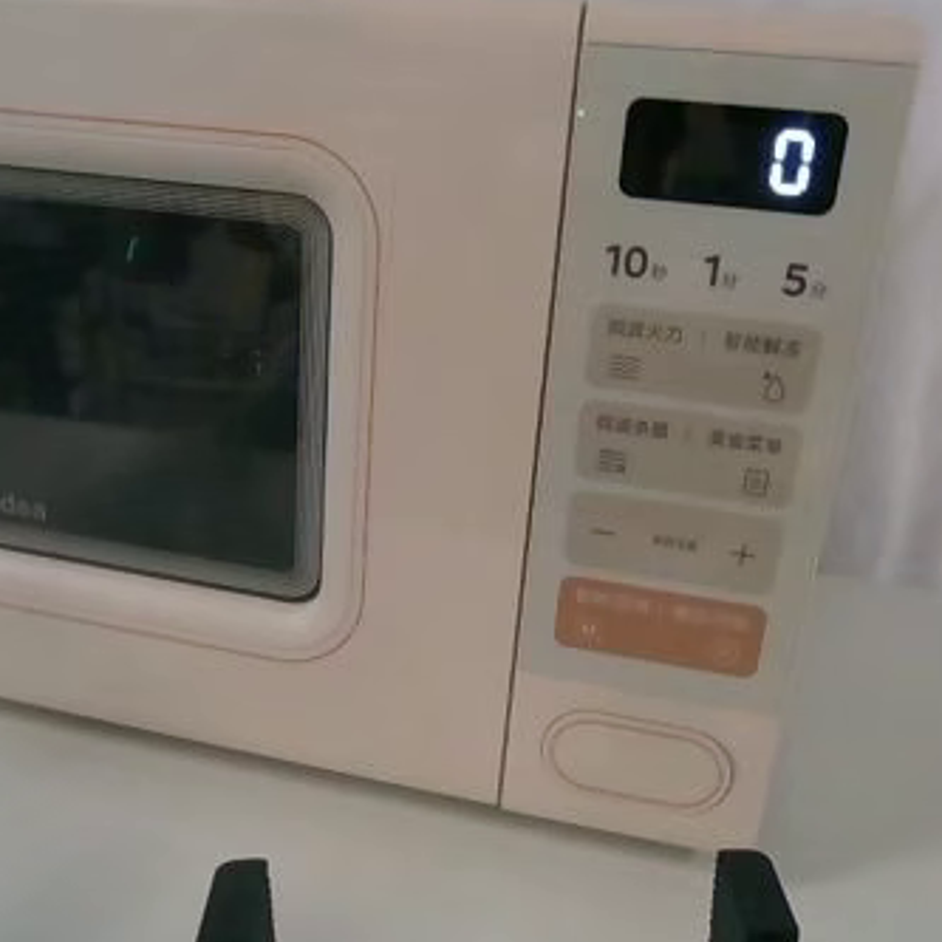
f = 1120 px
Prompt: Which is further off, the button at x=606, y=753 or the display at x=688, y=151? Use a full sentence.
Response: Between the button at x=606, y=753 and the display at x=688, y=151, the one lying at greater depth is the button.

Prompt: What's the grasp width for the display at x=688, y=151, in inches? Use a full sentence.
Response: From the image, the width of the display at x=688, y=151 is estimated at 0.9 in.

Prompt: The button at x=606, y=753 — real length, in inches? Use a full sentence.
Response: Judging from the image, the button at x=606, y=753 is about 2.2 in long.

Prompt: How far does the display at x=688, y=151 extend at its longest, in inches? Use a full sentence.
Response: The actual length of the display at x=688, y=151 is close to 2.1 in.

